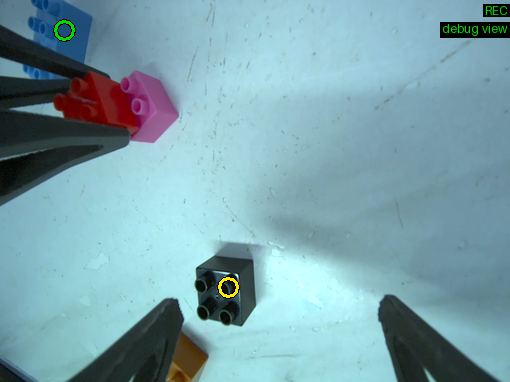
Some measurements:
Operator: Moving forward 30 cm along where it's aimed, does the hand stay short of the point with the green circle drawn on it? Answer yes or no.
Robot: No.
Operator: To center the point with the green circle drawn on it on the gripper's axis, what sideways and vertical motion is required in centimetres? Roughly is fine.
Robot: Left: 16 cm, then up: 11 cm.
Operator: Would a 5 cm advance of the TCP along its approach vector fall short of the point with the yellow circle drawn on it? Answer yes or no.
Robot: No.
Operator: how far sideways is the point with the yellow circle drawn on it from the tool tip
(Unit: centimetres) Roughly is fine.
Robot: Left: 3 cm.
